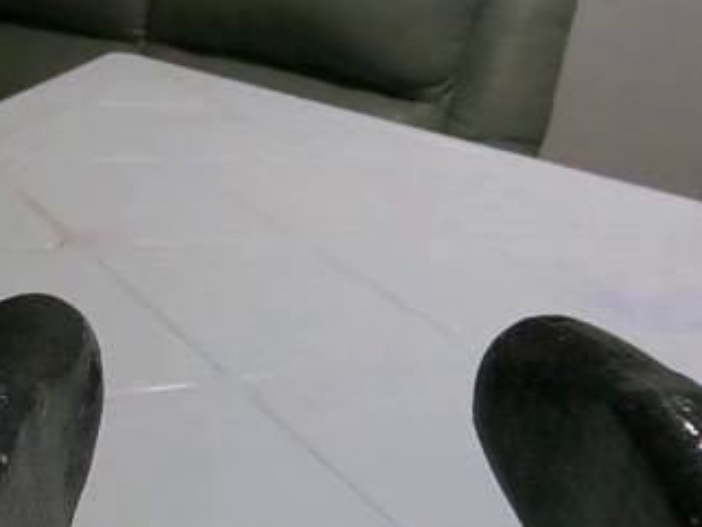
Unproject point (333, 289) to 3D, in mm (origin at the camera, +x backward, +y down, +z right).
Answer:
(-431, 12, -9)

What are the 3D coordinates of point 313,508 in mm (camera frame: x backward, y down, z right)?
(-277, 76, -12)

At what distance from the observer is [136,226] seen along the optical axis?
0.446 m

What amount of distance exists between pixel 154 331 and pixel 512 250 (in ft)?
0.864

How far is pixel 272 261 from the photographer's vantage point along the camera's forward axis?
0.445 metres

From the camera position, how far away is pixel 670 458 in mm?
74

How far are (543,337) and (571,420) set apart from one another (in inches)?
0.49

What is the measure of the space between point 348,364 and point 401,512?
0.297ft

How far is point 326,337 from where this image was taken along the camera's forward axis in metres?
0.383

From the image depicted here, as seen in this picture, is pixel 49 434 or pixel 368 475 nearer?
pixel 49 434

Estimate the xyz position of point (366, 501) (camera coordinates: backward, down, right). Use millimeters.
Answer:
(-288, 76, 4)

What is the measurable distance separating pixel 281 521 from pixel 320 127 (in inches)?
22.46

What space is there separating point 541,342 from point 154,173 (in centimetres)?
45.6

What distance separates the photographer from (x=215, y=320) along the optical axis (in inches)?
14.69

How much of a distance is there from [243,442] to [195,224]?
0.193 m

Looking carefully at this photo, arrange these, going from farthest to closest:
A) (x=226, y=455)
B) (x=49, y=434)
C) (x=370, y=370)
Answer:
1. (x=370, y=370)
2. (x=226, y=455)
3. (x=49, y=434)

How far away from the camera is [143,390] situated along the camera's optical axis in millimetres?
313

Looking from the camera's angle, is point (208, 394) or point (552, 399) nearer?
point (552, 399)

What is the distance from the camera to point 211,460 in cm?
28.6

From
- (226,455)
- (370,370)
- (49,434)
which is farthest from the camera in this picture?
(370,370)

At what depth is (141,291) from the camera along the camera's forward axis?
0.381 meters

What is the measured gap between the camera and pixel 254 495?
0.276 m
